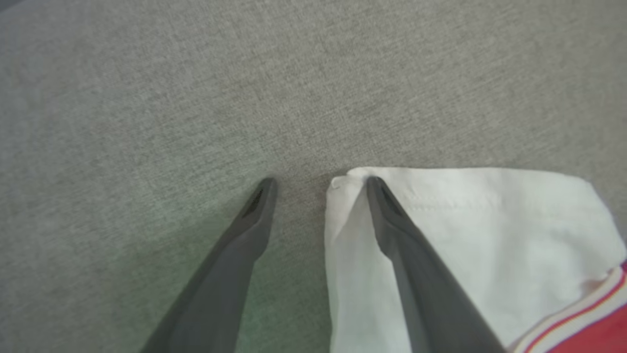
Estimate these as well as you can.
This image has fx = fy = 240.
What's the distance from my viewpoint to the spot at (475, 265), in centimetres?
11.1 centimetres

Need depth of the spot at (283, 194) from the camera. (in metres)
0.108 metres

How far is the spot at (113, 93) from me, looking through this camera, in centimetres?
9.7 centimetres

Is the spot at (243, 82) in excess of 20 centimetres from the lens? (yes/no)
no

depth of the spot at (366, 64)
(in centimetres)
10.7 centimetres

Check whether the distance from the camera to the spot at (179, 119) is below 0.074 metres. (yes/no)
no

